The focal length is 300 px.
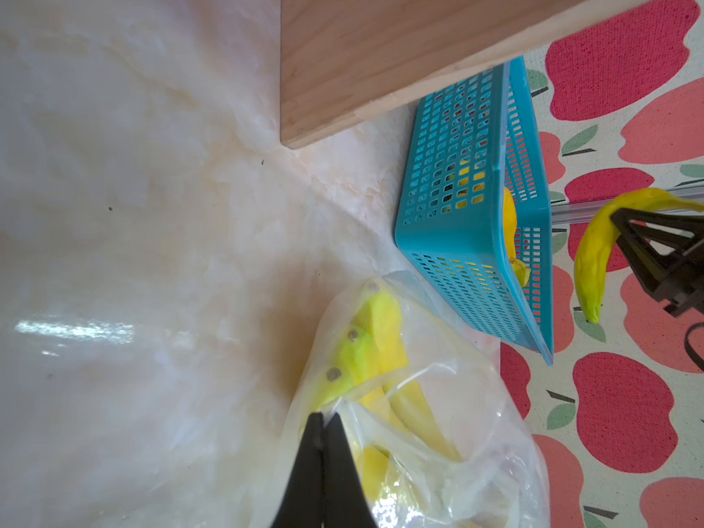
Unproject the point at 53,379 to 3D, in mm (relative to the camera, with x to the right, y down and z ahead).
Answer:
(-110, 40, 99)

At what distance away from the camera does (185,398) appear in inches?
5.42

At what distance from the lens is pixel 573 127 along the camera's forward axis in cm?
50.7

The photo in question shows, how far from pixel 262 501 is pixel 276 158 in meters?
0.197

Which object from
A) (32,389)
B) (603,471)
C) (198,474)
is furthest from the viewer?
(603,471)

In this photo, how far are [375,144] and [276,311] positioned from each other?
0.190 m

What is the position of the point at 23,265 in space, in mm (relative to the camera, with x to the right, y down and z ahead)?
(-117, 1, 94)

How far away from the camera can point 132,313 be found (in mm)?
121

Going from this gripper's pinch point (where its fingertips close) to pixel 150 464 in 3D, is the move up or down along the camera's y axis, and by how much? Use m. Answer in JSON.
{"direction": "down", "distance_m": 0.035}

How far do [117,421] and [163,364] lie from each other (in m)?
0.025

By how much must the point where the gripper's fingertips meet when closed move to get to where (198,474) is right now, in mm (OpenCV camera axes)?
(-67, 49, 46)

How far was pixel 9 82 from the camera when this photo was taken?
3.61 inches

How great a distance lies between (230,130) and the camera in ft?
0.533

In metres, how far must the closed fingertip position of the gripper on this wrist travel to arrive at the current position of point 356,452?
0.045

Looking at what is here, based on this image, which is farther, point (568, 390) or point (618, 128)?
point (568, 390)

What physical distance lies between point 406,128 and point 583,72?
0.866 feet

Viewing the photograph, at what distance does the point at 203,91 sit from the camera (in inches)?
5.91

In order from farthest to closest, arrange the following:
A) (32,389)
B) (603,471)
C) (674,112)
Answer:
(603,471) → (674,112) → (32,389)

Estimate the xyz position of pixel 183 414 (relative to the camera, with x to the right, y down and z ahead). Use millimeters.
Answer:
(-82, 68, 137)

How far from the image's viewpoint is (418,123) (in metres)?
0.347

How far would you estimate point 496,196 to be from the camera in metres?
0.231

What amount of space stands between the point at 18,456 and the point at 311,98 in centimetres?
20.0

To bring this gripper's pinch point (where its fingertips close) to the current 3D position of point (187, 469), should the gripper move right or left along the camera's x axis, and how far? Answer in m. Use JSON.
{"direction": "left", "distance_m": 0.071}

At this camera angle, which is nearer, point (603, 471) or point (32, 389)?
point (32, 389)

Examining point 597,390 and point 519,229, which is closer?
point 519,229

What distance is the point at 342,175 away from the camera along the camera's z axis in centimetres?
24.8

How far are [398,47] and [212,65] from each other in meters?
0.100
